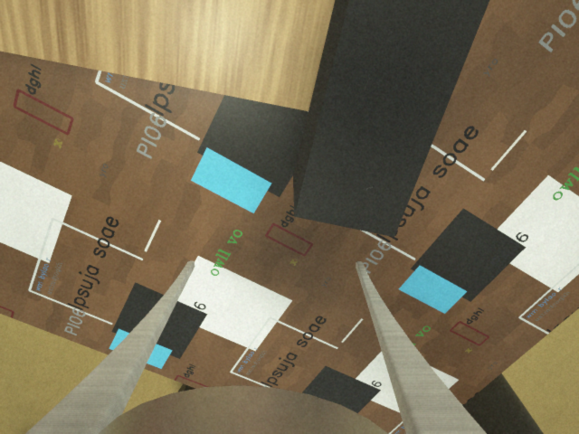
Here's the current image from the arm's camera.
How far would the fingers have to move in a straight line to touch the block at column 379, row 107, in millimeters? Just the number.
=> 89
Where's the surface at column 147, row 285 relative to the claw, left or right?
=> left
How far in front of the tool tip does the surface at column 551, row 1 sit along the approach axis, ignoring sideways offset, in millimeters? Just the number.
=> 43
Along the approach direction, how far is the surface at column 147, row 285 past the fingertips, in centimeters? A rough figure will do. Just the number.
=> 4
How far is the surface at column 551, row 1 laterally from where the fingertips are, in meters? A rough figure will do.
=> 0.13 right
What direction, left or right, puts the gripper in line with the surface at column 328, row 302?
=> right
